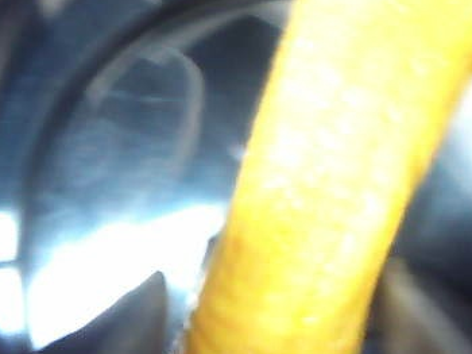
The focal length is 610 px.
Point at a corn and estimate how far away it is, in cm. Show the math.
Position in the image: (351, 183)
Endpoints: (241, 160), (398, 227)
Apparent size = √((398 - 241)² + (227 - 160)²) = 171 px
Actual size ≈ 3.1 cm
Distance from the camera = focal length × actual size / apparent size = 610 × 3.1 / 171 = 11.1 cm
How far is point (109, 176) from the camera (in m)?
0.172
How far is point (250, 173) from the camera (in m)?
0.111
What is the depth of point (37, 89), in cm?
15.9
